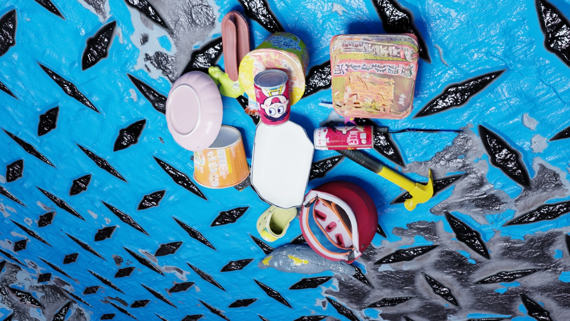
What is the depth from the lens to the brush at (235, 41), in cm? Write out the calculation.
Edges: (232, 10), (236, 80)
True size parallel to the image plane ≈ 14.8 cm
Size in the image = √((236 − 232)² + (80 − 10)²) = 70 px
Focal length ≈ 410 px
Distance from the camera = focal length × true size / size in the image = 410 × 14.8 / 70 = 86.7 cm
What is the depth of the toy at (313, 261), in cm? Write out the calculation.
Edges: (258, 263), (356, 271)
True size parallel to the image plane ≈ 31.8 cm
Size in the image = √((356 − 258)² + (271 − 263)²) = 98 px
Distance from the camera = focal length × true size / size in the image = 410 × 31.8 / 98 = 133.0 cm
